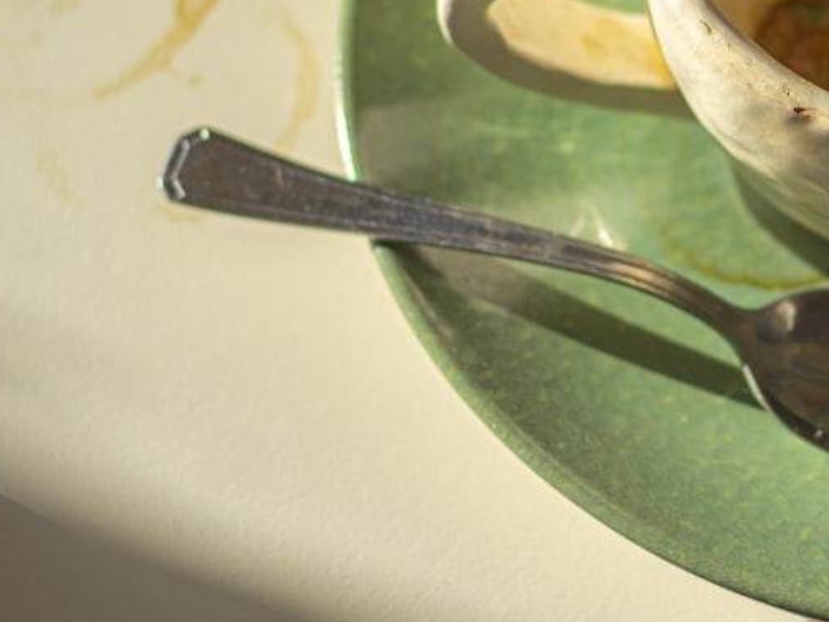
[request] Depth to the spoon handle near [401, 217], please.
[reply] Approximately 0.363m.
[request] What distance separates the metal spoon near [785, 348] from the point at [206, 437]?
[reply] roughly 0.088m
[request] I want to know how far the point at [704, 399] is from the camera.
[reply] It's roughly 0.361m from the lens.
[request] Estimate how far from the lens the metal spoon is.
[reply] It's 0.363m away.
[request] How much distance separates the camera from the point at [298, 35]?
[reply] The point at [298, 35] sits about 0.411m away.
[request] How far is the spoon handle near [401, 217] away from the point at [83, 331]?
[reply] roughly 0.059m
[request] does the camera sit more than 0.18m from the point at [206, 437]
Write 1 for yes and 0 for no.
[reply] 1
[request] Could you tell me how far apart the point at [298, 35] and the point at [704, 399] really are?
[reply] I get 0.098m.
